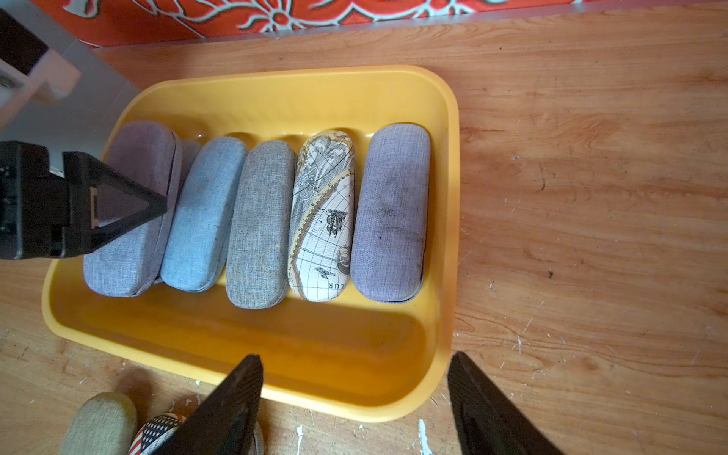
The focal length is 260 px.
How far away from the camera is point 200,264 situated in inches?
9.75

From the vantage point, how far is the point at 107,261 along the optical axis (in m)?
0.237

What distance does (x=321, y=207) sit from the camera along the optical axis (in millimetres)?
232

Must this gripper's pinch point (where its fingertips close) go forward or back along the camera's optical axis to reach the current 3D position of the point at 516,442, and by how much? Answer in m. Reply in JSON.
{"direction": "back", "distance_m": 0.037}

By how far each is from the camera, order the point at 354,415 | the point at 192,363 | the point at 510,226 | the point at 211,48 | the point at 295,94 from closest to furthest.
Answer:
the point at 354,415 → the point at 192,363 → the point at 510,226 → the point at 295,94 → the point at 211,48

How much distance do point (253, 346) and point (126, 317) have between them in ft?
0.457

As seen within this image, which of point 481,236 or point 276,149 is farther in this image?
point 276,149

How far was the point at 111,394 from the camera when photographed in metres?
0.247

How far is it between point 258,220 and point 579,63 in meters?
0.359

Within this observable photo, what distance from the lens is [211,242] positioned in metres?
0.253

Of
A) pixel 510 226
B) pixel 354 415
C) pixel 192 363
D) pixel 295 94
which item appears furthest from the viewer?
pixel 295 94

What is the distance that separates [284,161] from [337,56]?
18.0 cm

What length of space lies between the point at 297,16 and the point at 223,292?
37.9 cm

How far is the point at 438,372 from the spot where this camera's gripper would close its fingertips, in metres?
0.079

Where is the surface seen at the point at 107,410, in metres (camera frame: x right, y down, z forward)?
(-0.230, 0.162, 0.235)

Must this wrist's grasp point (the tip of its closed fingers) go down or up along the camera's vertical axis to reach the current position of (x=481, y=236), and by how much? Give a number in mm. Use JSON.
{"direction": "up", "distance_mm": 39}

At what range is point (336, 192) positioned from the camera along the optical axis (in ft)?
0.771

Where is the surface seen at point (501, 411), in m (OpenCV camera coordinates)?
(0.038, 0.046, 0.067)

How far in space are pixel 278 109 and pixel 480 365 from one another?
11.84 inches

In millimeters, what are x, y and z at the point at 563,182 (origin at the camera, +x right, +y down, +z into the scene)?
(188, -34, 232)

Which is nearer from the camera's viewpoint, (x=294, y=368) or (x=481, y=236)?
(x=294, y=368)

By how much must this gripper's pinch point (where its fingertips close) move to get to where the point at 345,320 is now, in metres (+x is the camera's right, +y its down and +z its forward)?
(-0.011, 0.034, 0.141)

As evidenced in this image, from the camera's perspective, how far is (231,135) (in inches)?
12.95

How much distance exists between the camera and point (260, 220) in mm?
240

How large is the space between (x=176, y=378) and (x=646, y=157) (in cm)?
48.1

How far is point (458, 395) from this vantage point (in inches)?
3.47
